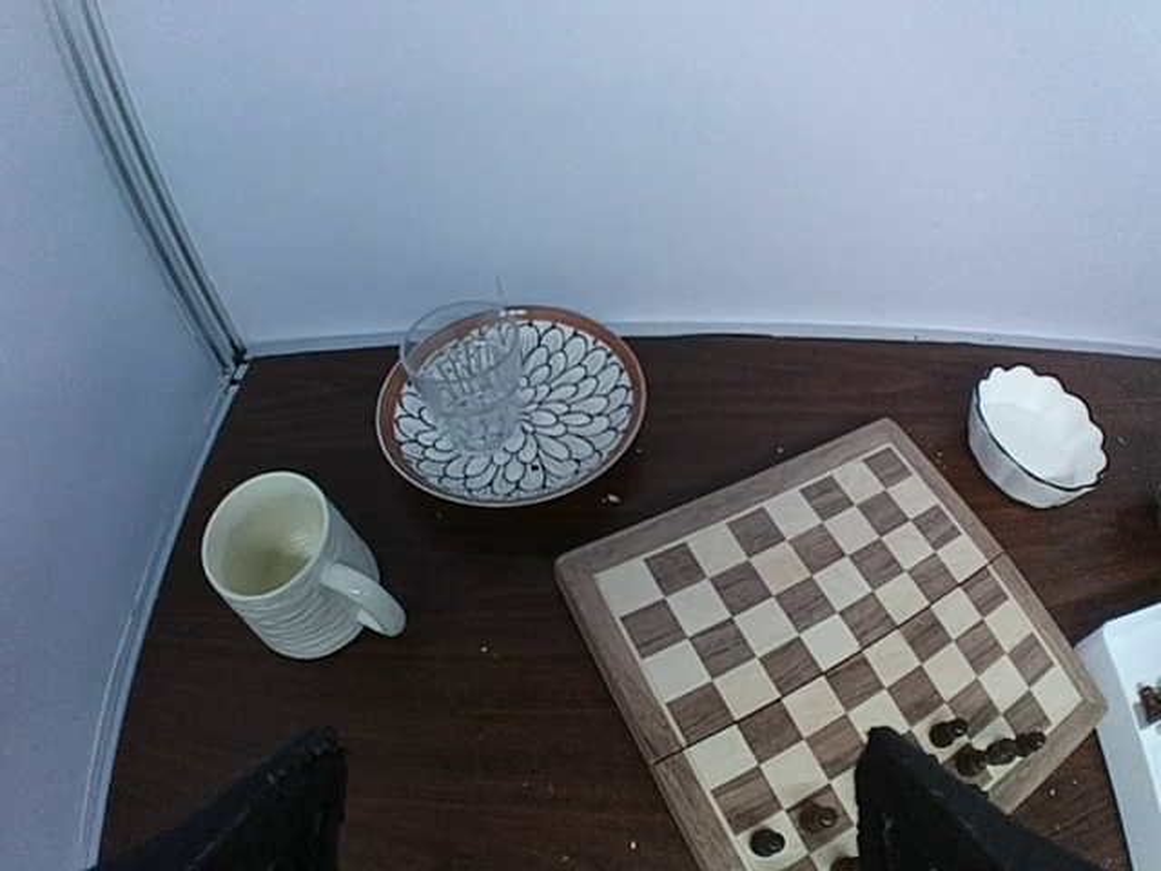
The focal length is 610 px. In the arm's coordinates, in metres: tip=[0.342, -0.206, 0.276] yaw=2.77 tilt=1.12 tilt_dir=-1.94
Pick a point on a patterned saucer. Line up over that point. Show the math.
Patterned saucer: pixel (583, 381)
Going straight down, the gripper lands at: (599, 850)
Offset right in the picture ≈ -0.017 m
Offset up in the picture ≈ 0.346 m
Picture right, in the arm's axes = (cos(yaw), sin(yaw)) = (cos(2.77), sin(2.77)) = (-0.932, 0.363)
Picture up, in the arm's axes = (-sin(yaw), cos(yaw)) = (-0.363, -0.932)
Move = offset right * picture right + offset up * picture up = -0.017 * (-0.932, 0.363) + 0.346 * (-0.363, -0.932) = (-0.110, -0.329) m
Goal = tip + move = (0.342, -0.206) + (-0.110, -0.329) = (0.232, -0.535) m
Distance to move = sqrt((-0.110)^2 + (-0.329)^2) = 0.347 m
Lined up before moving (within 0.02 m)? 0.347 >= 0.02, so no
